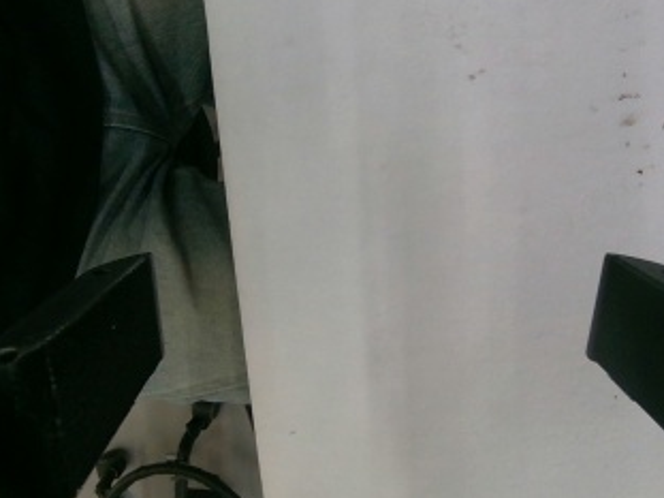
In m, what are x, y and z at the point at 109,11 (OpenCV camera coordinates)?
(-0.167, -0.179, 0.345)

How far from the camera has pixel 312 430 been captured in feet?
0.75

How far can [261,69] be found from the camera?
219 millimetres

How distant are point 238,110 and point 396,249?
10.0 cm

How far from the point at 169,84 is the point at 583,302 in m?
0.36

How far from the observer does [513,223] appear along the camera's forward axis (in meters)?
0.21

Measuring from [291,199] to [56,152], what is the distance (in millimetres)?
202

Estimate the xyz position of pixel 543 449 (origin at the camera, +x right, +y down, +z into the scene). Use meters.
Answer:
(0.097, 0.093, 0.214)

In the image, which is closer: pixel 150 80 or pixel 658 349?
pixel 658 349

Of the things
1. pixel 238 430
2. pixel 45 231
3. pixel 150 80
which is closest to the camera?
pixel 45 231

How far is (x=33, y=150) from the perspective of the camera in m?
0.30

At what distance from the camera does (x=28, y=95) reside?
0.997ft

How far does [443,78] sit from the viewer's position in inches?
8.18

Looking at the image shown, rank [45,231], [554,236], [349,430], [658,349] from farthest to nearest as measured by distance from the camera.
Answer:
[45,231]
[349,430]
[554,236]
[658,349]

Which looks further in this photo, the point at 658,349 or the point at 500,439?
the point at 500,439

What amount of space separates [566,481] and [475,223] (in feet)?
0.41

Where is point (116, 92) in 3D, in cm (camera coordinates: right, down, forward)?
(-16.8, -12.1, 35.7)

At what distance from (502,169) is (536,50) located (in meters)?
0.05

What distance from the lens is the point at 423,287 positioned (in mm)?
216

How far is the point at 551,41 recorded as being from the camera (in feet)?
0.66

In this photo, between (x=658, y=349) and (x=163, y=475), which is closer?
(x=658, y=349)

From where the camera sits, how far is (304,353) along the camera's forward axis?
0.744 ft

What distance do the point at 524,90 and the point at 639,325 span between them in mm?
150
